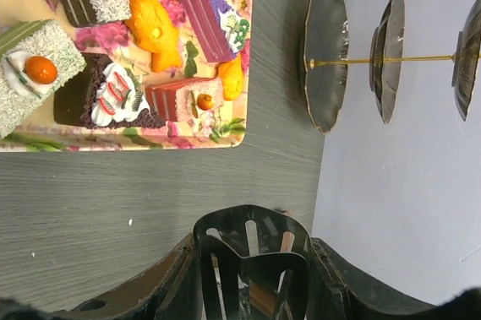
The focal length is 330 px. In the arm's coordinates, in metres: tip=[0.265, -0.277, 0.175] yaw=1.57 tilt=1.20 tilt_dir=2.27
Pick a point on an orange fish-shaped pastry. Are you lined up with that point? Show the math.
Orange fish-shaped pastry: at (150, 25)
Going straight down, the gripper lands at: (256, 244)
Gap right in the picture ≈ 0.082 m (as if seen from straight overhead; perspective puts the point's pixel left of the landing spot)
Gap up in the picture ≈ 0.125 m
Picture right, in the arm's axes = (cos(yaw), sin(yaw)) = (cos(1.57), sin(1.57)) = (0.001, 1.000)
Picture up, in the arm's axes = (-sin(yaw), cos(yaw)) = (-1.000, 0.001)
Move = gap right × picture right + gap up × picture up = 0.082 × (0.001, 1.000) + 0.125 × (-1.000, 0.001) = (-0.125, 0.082) m
Goal = tip + move = (0.265, -0.277) + (-0.125, 0.082) = (0.140, -0.195) m
Distance to move = √((-0.125)² + 0.082²) = 0.149 m
Lined up (within 0.02 m)? 0.149 ≥ 0.02, so no
